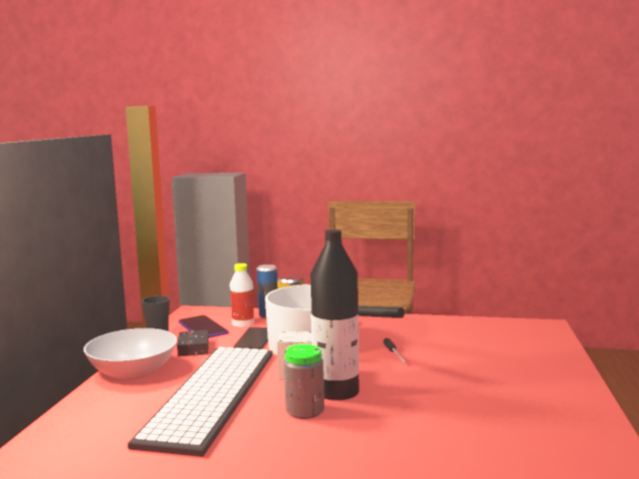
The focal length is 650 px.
(1) For the log: distance between the can located at (266, 285) and the spot at pixel (228, 368)?
Solution: 0.38 m
(2) Estimate the distance from the camera to the spot at pixel (11, 370).
Solution: 1.33 m
(3) If you stretched a string from the phone located at (253, 338) straight to the spot at pixel (162, 297), how long would it be?
Solution: 0.24 m
(4) The can located at (266, 285) and the spot at pixel (489, 422): which is further from the camera?
Solution: the can located at (266, 285)
(5) what is distance of the bowl located at (131, 349) to the camera
Solution: 1.40 m
(6) Depth-wise, which is further back, the spot at pixel (228, 368) or the spot at pixel (243, 290)?
Solution: the spot at pixel (243, 290)
(7) does the camera sit more than 0.7 m from the phone located at (253, 338)
Solution: yes
